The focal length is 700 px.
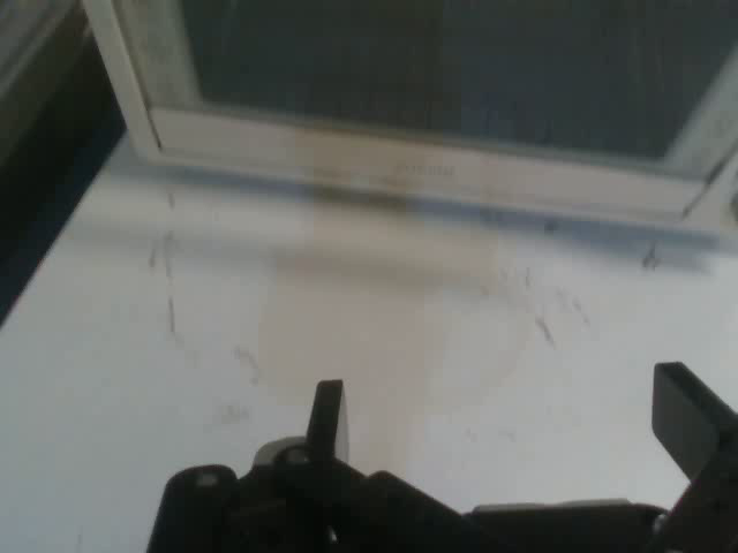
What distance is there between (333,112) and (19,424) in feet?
0.932

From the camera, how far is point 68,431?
0.444 m

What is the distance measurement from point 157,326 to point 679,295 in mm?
383

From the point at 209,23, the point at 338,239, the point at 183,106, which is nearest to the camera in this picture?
the point at 209,23

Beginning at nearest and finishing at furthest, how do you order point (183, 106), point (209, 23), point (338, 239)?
point (209, 23), point (183, 106), point (338, 239)

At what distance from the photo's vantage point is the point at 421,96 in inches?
17.62

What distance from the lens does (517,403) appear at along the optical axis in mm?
476

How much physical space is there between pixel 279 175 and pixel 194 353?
14.6cm

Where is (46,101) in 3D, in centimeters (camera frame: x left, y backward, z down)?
(28.5, -62.1, -15.4)

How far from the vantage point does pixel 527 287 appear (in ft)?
1.713

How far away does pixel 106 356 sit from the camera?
18.52 inches

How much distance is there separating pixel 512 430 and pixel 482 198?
0.552 feet

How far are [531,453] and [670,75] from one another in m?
0.249

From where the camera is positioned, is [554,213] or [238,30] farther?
[554,213]

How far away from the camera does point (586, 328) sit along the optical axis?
0.509m

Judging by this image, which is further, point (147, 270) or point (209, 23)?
point (147, 270)

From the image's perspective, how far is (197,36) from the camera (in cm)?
41.7

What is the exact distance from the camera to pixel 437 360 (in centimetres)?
48.7

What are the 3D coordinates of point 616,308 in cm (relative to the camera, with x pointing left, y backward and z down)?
(-18.3, -52.0, 2.4)

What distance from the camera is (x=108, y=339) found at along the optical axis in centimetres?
47.7

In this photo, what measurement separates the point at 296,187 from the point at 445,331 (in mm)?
166

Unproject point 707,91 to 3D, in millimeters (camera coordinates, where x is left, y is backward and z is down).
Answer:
(-197, -411, -108)

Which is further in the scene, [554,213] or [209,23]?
[554,213]
